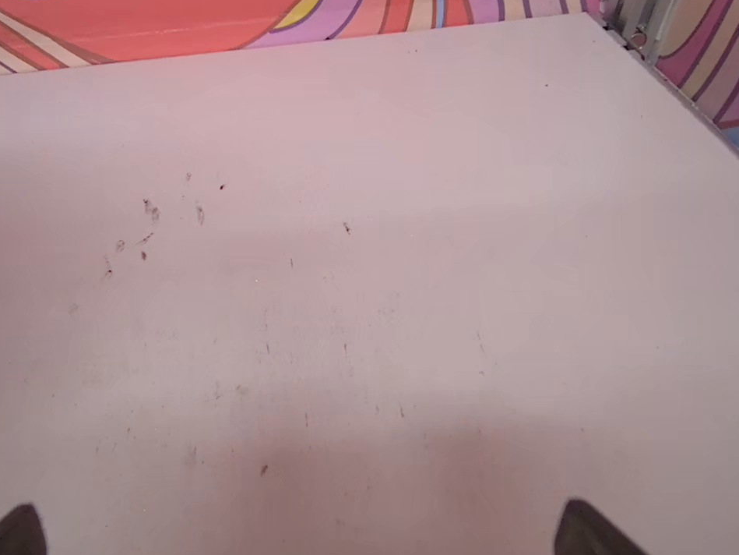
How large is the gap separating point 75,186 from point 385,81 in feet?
0.657

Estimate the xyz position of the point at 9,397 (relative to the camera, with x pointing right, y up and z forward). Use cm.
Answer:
(-14.1, -4.3, 19.1)

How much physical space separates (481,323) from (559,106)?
6.49 inches

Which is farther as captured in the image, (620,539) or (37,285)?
(37,285)

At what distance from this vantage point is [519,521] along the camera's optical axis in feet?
0.578

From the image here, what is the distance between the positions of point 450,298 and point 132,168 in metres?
0.187

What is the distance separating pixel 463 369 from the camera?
0.209m

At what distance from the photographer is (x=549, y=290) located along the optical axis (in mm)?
235

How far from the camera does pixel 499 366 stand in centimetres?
21.0

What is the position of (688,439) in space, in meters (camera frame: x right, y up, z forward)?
(0.105, -0.049, 0.197)

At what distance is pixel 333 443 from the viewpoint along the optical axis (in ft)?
0.616

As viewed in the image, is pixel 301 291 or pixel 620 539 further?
pixel 301 291

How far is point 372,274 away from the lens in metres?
0.237

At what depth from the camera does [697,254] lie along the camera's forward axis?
9.86 inches

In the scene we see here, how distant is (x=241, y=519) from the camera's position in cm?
17.1

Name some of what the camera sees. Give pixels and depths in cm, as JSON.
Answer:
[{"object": "scuffed table", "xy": [311, 252], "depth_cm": 24.3}]

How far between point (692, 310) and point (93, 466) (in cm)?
23.7

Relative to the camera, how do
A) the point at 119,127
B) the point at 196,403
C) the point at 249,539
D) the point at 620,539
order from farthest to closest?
1. the point at 119,127
2. the point at 196,403
3. the point at 249,539
4. the point at 620,539
